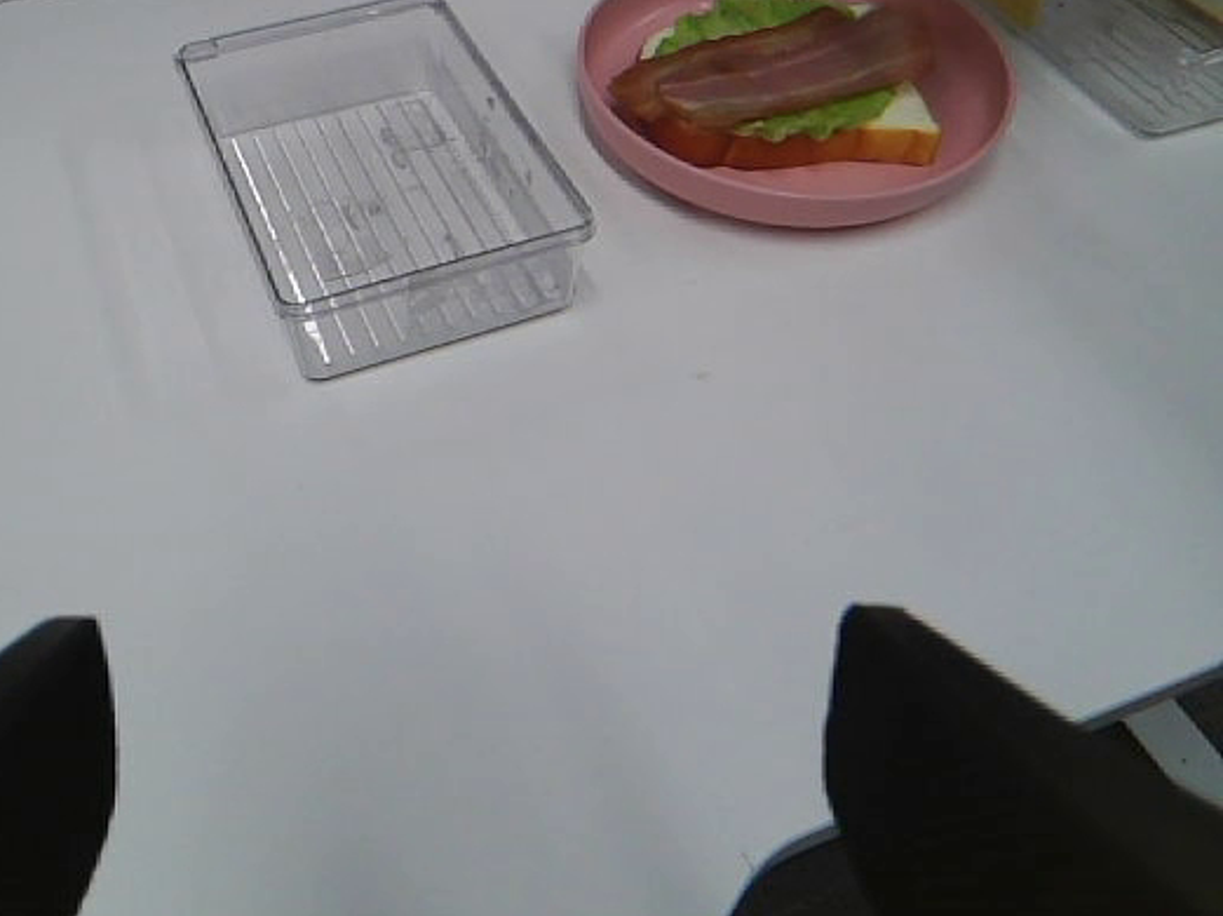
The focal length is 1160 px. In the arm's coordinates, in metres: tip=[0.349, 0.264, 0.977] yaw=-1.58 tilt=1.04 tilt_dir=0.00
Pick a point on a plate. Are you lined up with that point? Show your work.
Plate: at (801, 193)
Where the gripper would land if lowered straight down: below the picture
Gap right in the picture ≈ 0.149 m
Gap up in the picture ≈ 0.332 m
Picture right, in the arm's axes = (cos(yaw), sin(yaw)) = (cos(-1.58), sin(-1.58)) = (-0.009, -1.000)
Picture up, in the arm's axes = (-sin(yaw), cos(yaw)) = (1.000, -0.009)
Move = gap right · picture right + gap up · picture up = 0.149 · (-0.009, -1.000) + 0.332 · (1.000, -0.009) = (0.331, -0.152) m
Goal = tip + move = (0.349, 0.264) + (0.331, -0.152) = (0.680, 0.112) m
Length of the move = √(0.331² + (-0.152)²) = 0.364 m
Lined up (within 0.02 m)? 0.364 ≥ 0.02, so no
